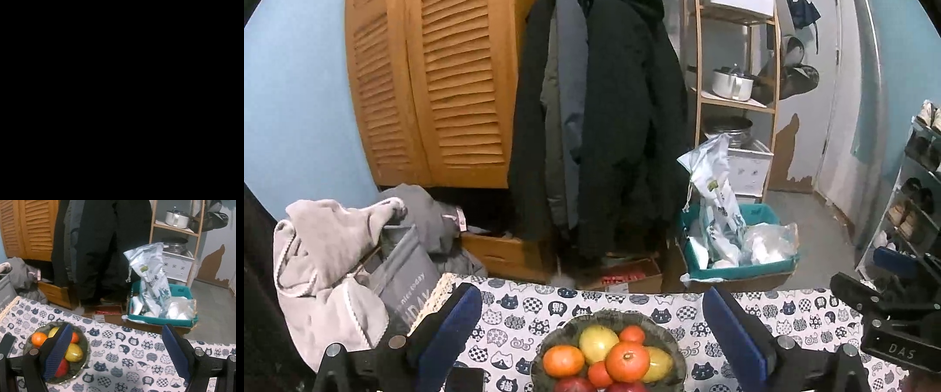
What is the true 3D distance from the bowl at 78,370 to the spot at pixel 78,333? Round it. 0.14 meters.
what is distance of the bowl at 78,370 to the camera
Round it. 0.36 meters.
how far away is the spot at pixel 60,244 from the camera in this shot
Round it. 0.61 meters.
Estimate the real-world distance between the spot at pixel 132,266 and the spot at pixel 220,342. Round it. 1.01 meters.
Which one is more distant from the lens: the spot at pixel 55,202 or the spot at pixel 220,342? The spot at pixel 220,342.
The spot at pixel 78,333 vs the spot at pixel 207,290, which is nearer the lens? The spot at pixel 78,333.
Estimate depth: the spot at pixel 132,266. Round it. 0.56 meters.
